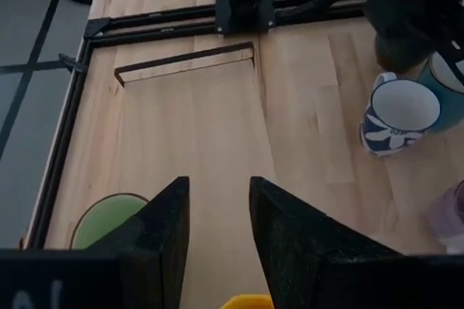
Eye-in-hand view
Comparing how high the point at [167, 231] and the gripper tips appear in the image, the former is lower.
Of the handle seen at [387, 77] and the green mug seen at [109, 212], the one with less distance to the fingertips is the green mug.
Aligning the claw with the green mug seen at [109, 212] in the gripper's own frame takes 3.5 inches left and 4.1 inches down.
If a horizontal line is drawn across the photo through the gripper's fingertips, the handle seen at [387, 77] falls above it.
